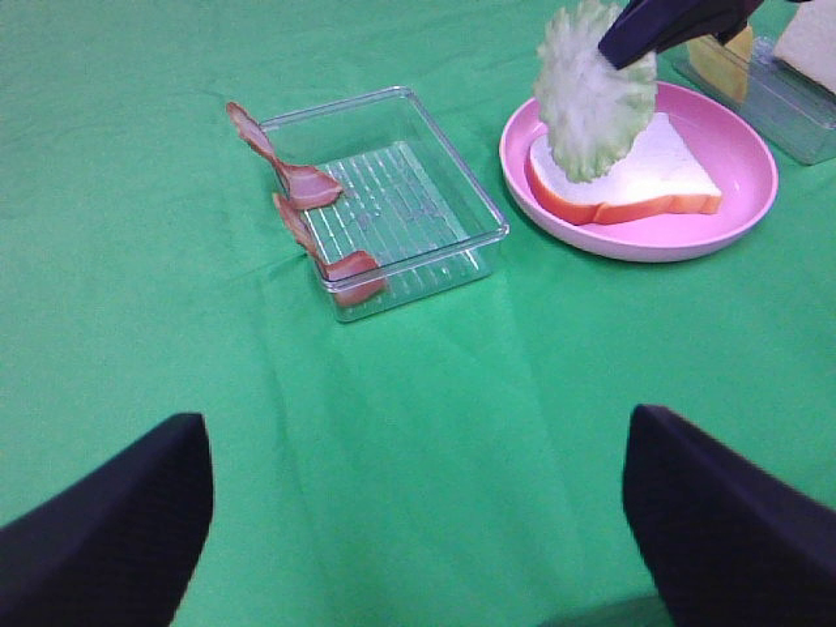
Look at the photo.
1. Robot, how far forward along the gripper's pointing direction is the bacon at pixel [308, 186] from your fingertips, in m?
0.425 m
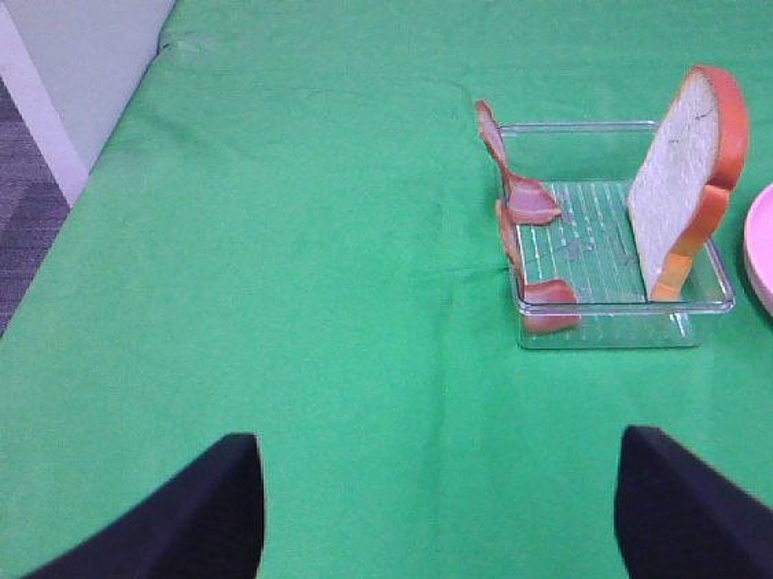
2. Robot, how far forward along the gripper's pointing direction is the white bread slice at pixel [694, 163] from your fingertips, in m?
0.318 m
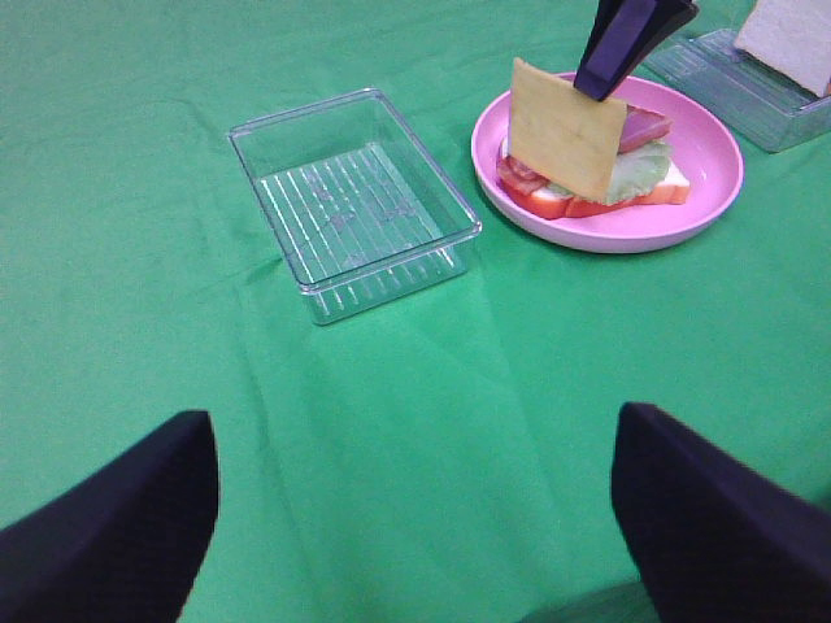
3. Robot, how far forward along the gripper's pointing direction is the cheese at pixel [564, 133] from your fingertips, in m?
0.363 m
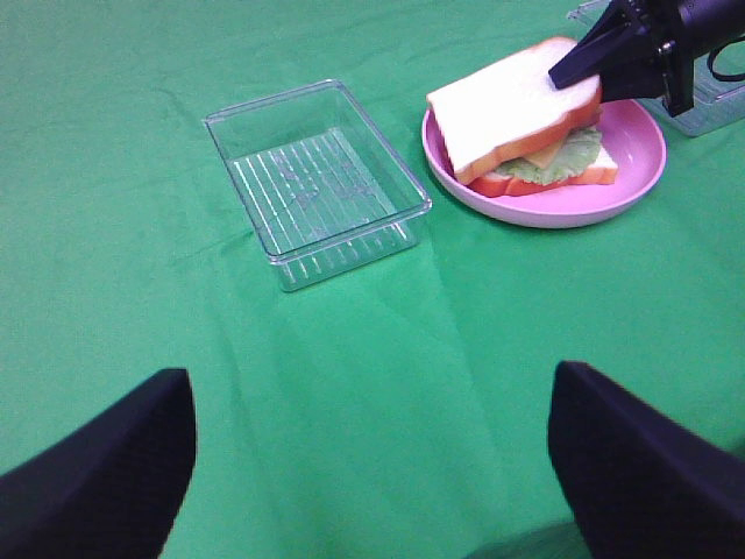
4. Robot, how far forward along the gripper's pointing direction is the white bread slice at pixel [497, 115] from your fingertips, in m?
0.392 m
